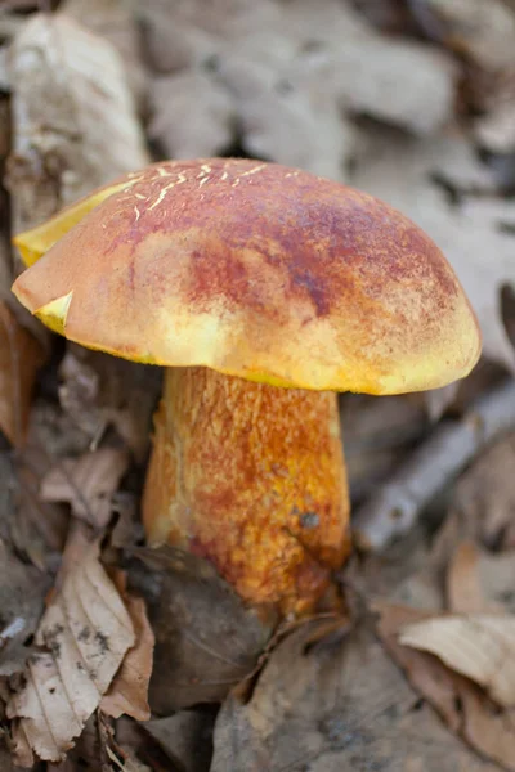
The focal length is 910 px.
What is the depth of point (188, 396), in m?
0.207
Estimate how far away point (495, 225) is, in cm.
29.5
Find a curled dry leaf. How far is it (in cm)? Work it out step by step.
Pixel: (70, 119)
Endpoints: (49, 216), (72, 21)
Span in the image = √((72 - 49)² + (216 - 21)²) = 196 px
True span ≈ 5.4 cm
Distance = focal length · true span / span in the image = 910 · 5.4 / 196 = 25.1 cm
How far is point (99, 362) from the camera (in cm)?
23.7
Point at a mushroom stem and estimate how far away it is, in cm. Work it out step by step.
Pixel: (251, 483)
Endpoints: (182, 369), (316, 601)
Span in the image = √((316 - 182)² + (601 - 369)²) = 268 px
True span ≈ 6.1 cm
Distance = focal length · true span / span in the image = 910 · 6.1 / 268 = 20.7 cm
